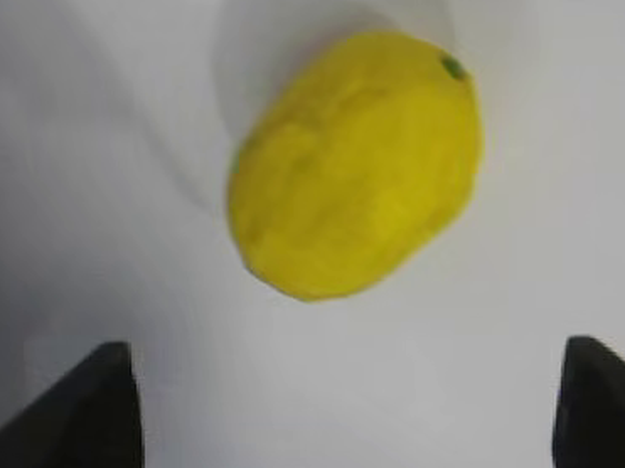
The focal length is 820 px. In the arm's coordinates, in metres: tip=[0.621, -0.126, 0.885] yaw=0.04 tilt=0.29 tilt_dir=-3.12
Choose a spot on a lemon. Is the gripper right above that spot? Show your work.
Lemon: pixel (357, 165)
Going straight down, the gripper lands at: (414, 242)
Error right in the picture ≈ -0.012 m
Error up in the picture ≈ 0.016 m
Picture right, in the arm's axes = (cos(yaw), sin(yaw)) = (cos(0.04), sin(0.04)) = (0.999, 0.040)
Picture up, in the arm's axes = (-sin(yaw), cos(yaw)) = (-0.040, 0.999)
Move = error right × picture right + error up × picture up = -0.012 × (0.999, 0.040) + 0.016 × (-0.040, 0.999) = (-0.013, 0.016) m
New position = tip + move = (0.621, -0.126) + (-0.013, 0.016) = (0.608, -0.110) m
Length of the move = √((-0.013)² + 0.016²) = 0.021 m
Lined up (within 0.02 m)? 0.021 ≥ 0.02, so no
